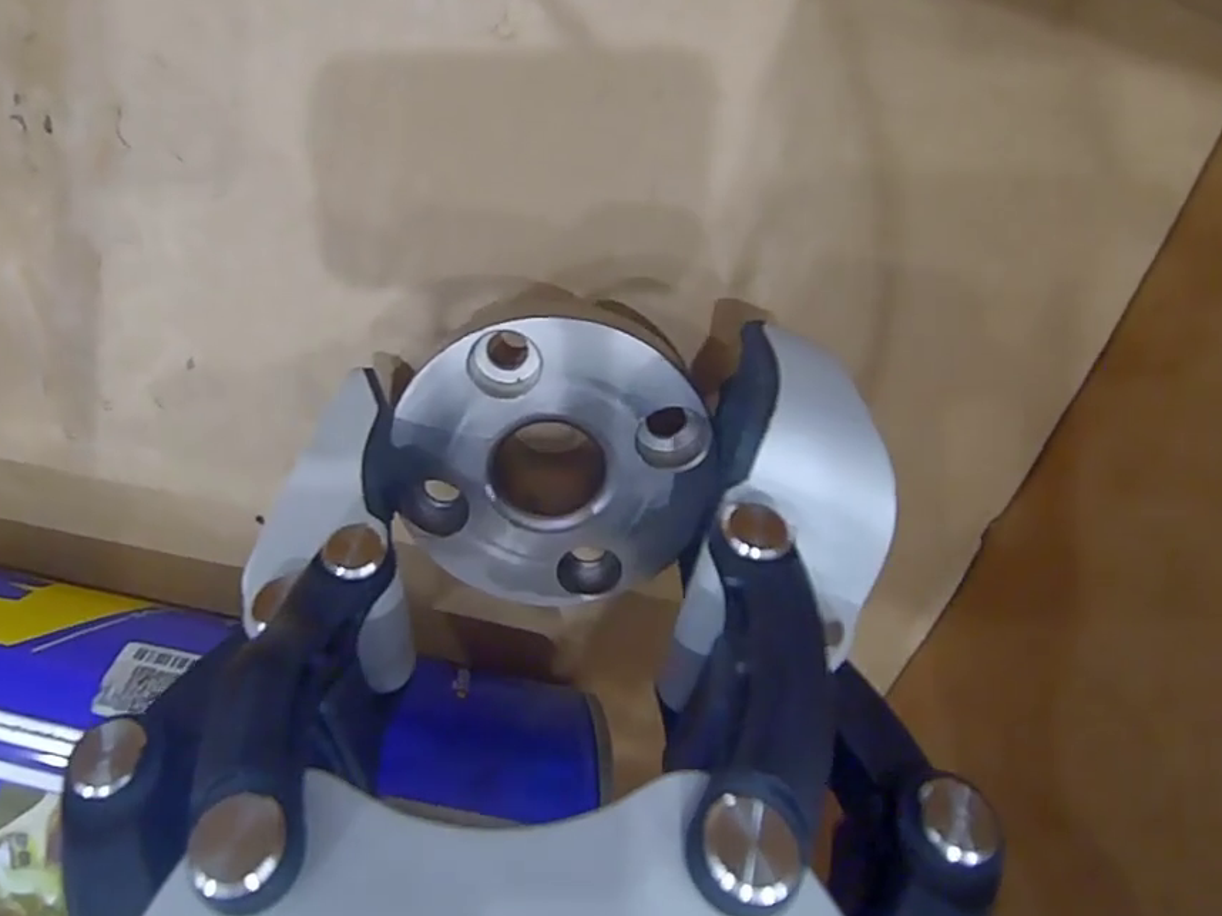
width of the round metal flange at (549, 470)? Approximately 4.7cm.
Give the depth of the round metal flange at (549, 470) relative to the camera. Somewhere near 11.4cm.
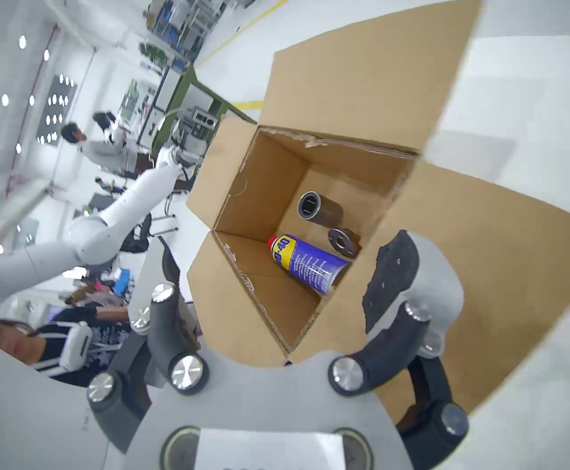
width of the blue spray can at (307, 264)? Approximately 6.5cm.
Give the depth of the blue spray can at (307, 264) relative to the camera. Somewhere near 34.6cm.
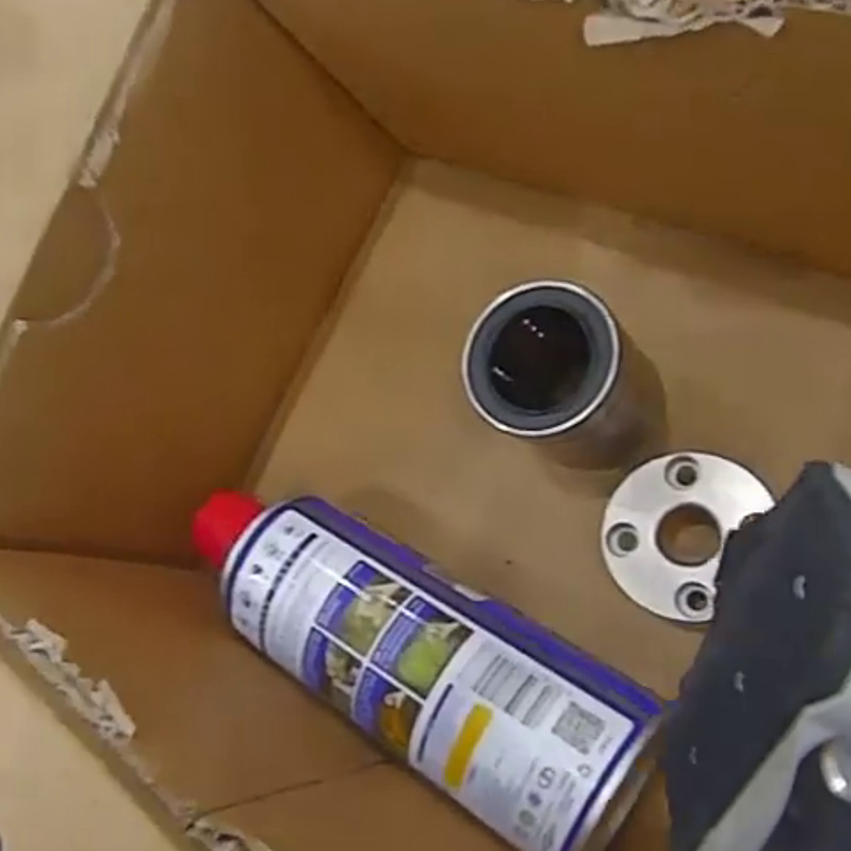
width of the cylinder at (545, 380)? Approximately 4.7cm.
Give the depth of the box at (816, 137) relative to the camera. Somewhere near 20.4cm.
